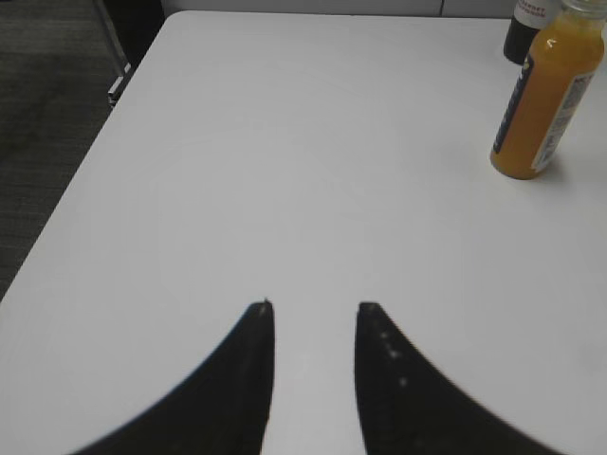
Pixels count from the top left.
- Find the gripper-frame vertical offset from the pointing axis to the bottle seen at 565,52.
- Shift 0.063 meters up.
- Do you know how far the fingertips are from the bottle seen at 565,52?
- 0.353 meters away.
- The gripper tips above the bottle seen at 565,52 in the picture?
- No.
